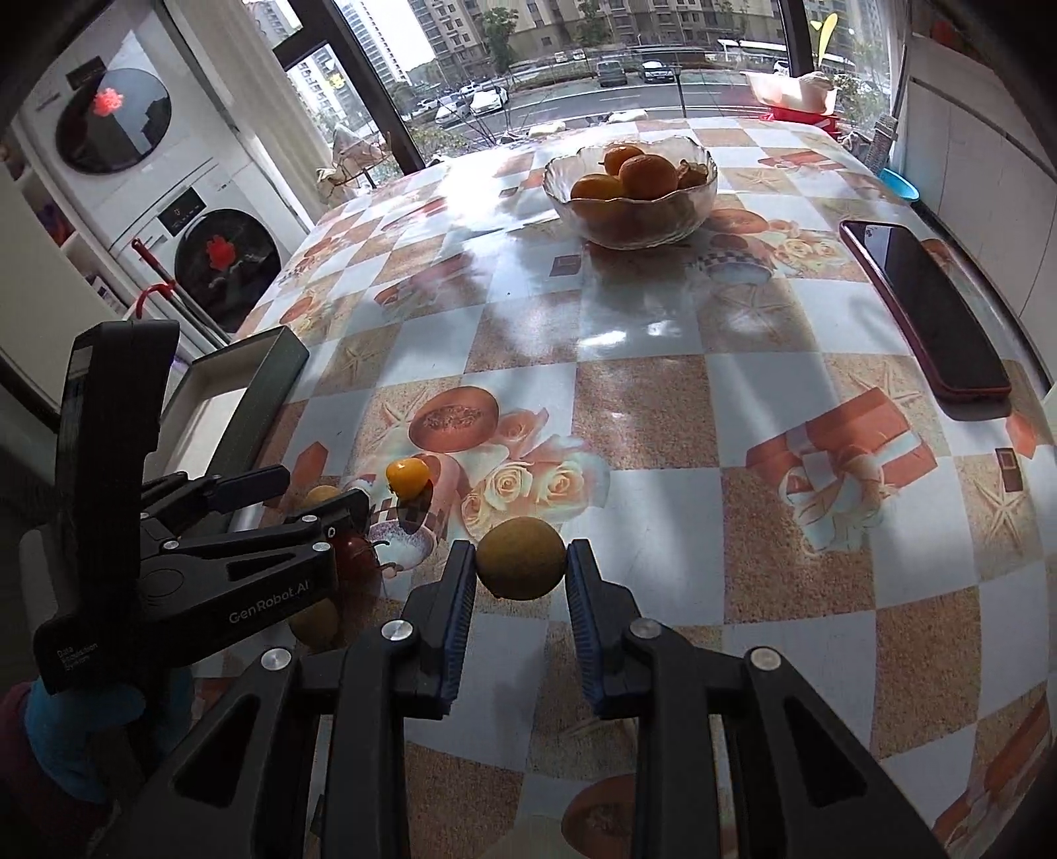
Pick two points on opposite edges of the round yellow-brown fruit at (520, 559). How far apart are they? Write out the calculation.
Physical size: about 2.5 cm
Edges: (520, 517), (520, 600)
Apparent size = 600 - 517 = 83 px
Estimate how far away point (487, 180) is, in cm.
39.5
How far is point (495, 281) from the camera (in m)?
0.27
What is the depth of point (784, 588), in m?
0.12
